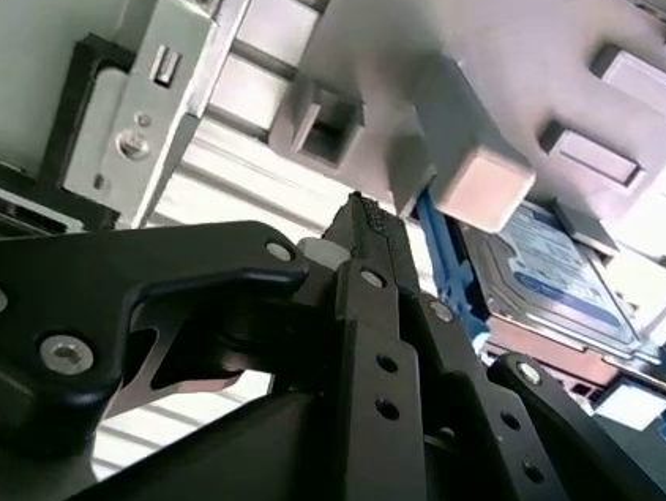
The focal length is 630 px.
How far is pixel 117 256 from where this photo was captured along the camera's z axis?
0.092 m

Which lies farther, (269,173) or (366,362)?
(269,173)

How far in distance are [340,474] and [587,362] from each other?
8.37 inches

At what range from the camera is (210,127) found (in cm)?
36.3

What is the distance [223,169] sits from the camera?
1.235 ft

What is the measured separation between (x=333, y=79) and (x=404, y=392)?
279 millimetres

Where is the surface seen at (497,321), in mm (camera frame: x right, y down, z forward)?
(63, 27, 240)

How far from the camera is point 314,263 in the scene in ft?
0.415

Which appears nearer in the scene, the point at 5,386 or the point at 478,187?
the point at 5,386

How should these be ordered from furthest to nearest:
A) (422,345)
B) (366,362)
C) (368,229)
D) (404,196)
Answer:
1. (404,196)
2. (368,229)
3. (422,345)
4. (366,362)

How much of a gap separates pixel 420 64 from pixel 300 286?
0.841 ft

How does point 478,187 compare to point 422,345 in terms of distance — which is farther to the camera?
point 478,187

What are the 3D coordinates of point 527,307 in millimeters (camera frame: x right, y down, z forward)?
(79, 23, 254)

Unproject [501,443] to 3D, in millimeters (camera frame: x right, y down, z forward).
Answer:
(24, 27, 86)

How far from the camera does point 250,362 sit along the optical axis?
0.110m

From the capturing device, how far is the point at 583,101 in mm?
346

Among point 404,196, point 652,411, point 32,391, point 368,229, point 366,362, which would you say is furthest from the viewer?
point 404,196

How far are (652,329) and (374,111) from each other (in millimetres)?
256

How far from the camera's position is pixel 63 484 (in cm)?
7.0

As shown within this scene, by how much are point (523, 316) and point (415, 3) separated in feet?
0.573

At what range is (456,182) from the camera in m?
0.224

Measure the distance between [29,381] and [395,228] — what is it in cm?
10.1

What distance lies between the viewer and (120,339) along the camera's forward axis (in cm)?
7.8
